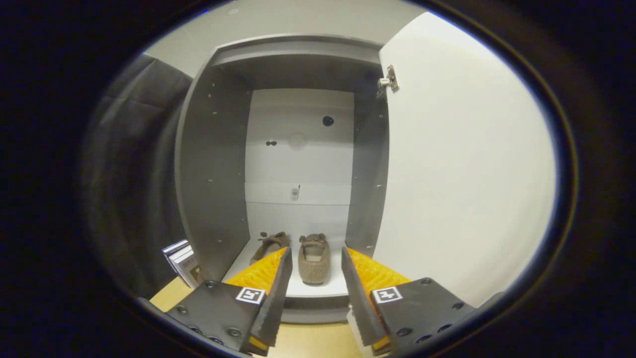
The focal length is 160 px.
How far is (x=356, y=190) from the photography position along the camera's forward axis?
0.463 meters

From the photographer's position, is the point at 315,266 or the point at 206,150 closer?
the point at 206,150

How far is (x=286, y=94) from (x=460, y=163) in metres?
0.542

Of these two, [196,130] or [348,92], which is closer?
[196,130]

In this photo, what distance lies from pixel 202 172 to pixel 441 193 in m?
0.382

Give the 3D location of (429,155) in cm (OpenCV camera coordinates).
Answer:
(12.1, -3.8, 15.3)

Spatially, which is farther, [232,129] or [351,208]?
[351,208]

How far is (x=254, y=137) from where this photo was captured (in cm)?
47.3

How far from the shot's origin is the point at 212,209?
29.8cm

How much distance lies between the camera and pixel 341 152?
0.506 meters

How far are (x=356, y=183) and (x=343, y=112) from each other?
272 mm

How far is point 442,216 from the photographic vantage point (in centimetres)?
13.1

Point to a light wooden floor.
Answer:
[308, 340]

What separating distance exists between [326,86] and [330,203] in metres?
0.438

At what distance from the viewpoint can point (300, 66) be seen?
279 millimetres

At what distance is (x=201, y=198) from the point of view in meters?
0.258

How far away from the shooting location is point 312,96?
1.547 feet

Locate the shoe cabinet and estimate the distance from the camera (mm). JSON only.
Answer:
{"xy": [213, 164], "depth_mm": 298}

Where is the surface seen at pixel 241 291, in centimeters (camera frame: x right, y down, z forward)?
(-4.5, 6.7, 6.3)
